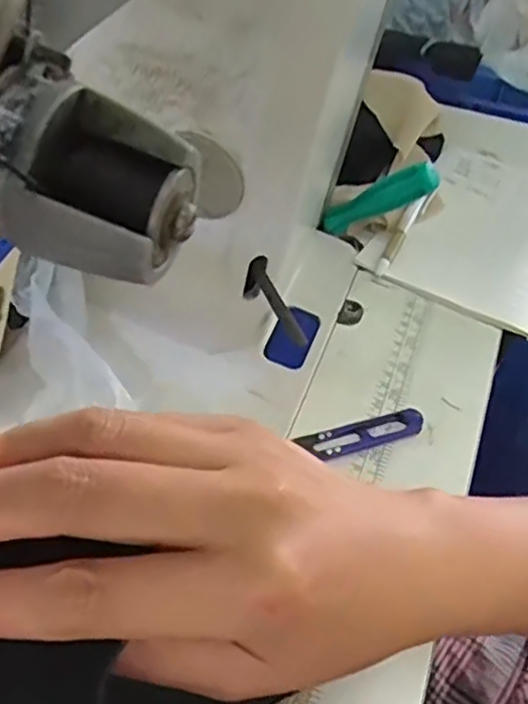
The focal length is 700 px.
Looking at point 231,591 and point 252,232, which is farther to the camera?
point 252,232

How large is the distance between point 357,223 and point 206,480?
40.1cm

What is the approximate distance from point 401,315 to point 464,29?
39.7 cm

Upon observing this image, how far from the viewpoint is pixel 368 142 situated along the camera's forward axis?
0.600 m

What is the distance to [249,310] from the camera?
438mm

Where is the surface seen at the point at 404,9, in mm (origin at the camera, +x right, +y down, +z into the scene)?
(136, -329, 695)

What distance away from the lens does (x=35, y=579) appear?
16.1cm

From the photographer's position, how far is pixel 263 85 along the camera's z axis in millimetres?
317

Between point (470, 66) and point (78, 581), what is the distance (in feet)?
2.085

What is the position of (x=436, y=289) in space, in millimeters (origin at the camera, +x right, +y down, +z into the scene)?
(127, -46, 514)

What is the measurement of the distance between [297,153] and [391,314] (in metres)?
0.172

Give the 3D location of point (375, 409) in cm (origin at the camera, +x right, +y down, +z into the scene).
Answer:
(7.2, 3.7, 45.0)

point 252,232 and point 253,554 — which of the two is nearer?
point 253,554

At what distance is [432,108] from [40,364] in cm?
39.1

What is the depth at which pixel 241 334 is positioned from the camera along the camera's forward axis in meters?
0.449

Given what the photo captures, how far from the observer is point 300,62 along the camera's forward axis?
1.056 feet

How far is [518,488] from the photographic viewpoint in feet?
2.389

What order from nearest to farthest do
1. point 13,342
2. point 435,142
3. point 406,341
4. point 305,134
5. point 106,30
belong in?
point 106,30, point 305,134, point 13,342, point 406,341, point 435,142

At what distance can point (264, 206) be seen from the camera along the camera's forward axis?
0.378 m

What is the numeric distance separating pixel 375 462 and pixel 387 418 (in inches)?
1.28

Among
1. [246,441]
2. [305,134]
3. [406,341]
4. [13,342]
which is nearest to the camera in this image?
[246,441]

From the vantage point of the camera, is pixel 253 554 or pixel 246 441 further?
pixel 246 441

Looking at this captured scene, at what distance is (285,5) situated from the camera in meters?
0.287
